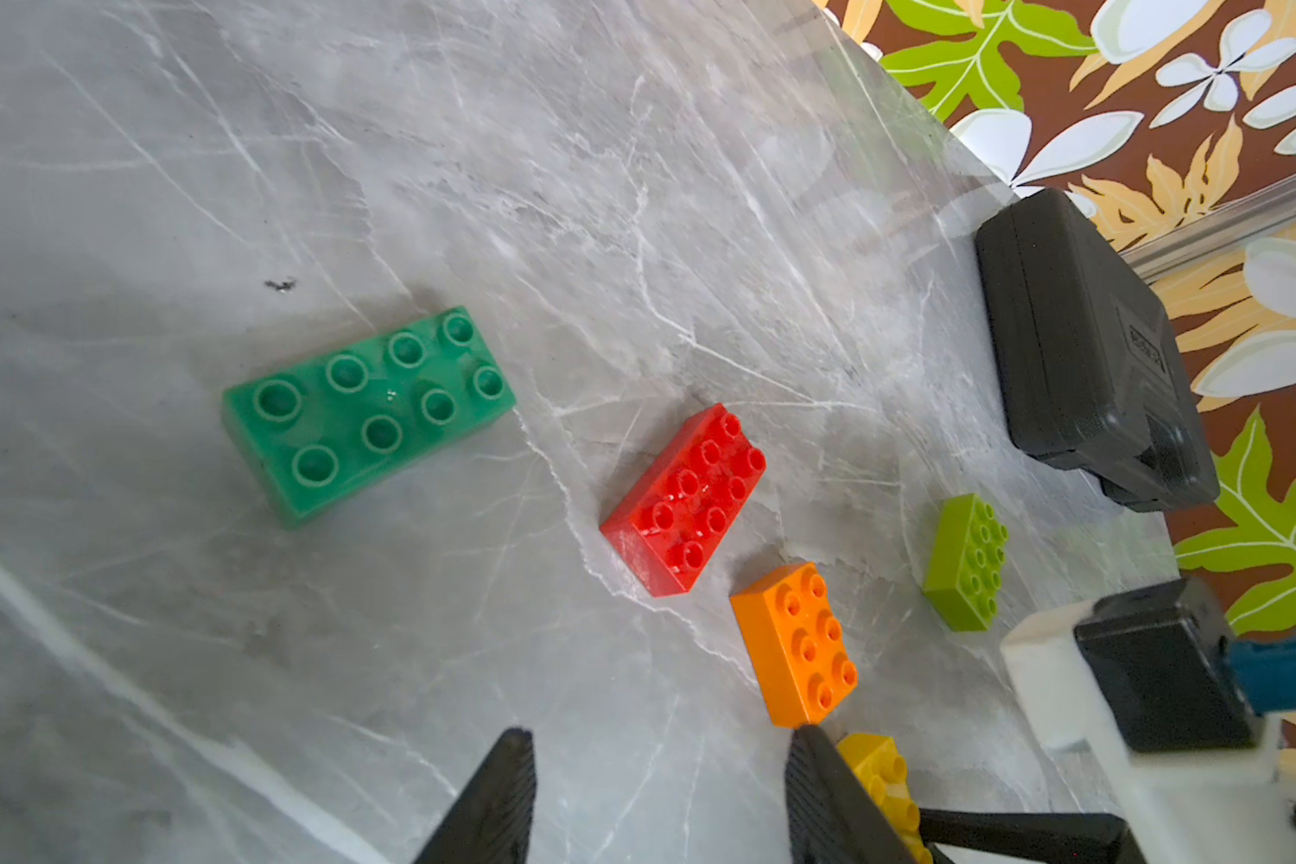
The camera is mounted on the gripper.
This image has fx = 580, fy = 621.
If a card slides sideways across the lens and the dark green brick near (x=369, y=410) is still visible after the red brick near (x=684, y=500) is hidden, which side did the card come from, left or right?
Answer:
Right
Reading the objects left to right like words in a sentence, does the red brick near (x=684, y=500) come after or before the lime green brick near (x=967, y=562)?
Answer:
Before
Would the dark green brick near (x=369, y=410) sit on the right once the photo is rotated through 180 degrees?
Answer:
Yes
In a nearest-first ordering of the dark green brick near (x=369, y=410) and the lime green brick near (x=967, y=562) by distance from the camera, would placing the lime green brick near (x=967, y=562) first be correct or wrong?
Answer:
Wrong
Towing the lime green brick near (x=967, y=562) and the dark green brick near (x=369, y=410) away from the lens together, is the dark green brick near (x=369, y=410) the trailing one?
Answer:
Yes
